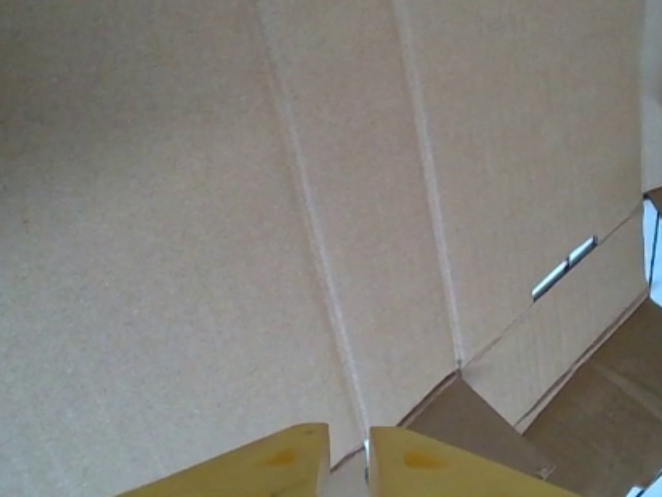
the spot at 80,225 camera range - 13.7 cm
the spot at 356,45 camera range - 17.8 cm
the spot at 476,146 camera range - 22.5 cm
the spot at 605,135 camera range - 28.9 cm
the spot at 215,135 camera range - 15.4 cm
the spot at 36,165 camera range - 12.8 cm
the spot at 138,84 distance from viewpoint - 13.9 cm
